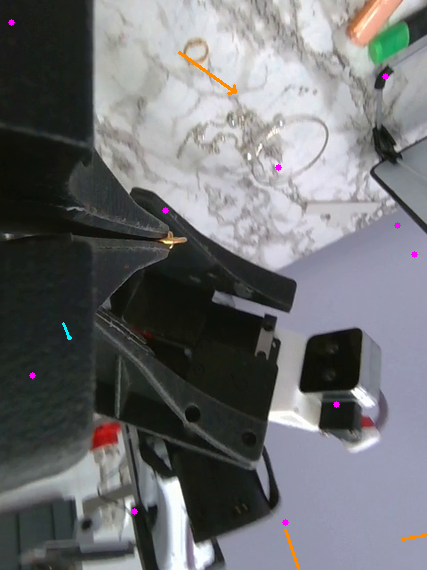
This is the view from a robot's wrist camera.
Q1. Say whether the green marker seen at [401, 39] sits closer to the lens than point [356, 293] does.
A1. yep

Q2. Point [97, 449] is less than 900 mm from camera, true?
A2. nope

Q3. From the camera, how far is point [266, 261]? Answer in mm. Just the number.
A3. 715

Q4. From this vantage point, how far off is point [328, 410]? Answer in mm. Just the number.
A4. 236

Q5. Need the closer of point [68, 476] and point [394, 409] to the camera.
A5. point [394, 409]

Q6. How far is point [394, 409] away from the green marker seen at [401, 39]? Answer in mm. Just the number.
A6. 545

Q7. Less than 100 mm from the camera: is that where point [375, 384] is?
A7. nope

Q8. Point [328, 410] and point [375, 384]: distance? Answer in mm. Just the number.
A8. 32

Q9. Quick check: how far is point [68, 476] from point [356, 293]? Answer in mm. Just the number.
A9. 2583

